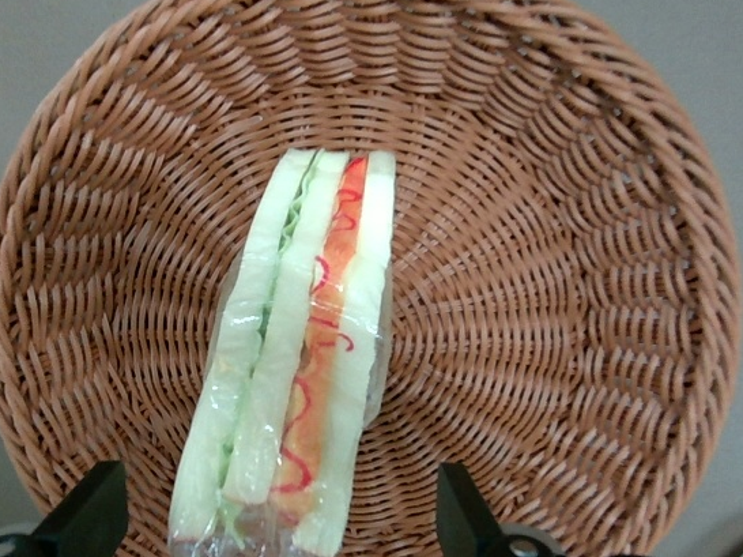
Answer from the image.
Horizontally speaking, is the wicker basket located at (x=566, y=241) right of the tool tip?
Yes.
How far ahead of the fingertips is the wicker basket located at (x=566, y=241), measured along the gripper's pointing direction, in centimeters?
Estimated 8 centimeters.
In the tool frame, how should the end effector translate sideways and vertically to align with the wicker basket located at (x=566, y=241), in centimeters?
The gripper should go 12 centimeters to the right and 7 centimeters up.
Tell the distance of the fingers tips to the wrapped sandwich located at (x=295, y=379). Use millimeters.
approx 31 millimeters
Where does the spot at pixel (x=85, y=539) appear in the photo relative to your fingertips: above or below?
The spot at pixel (x=85, y=539) appears below the fingertips in the photo.
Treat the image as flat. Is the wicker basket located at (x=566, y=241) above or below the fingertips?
The wicker basket located at (x=566, y=241) appears above the fingertips in the image.
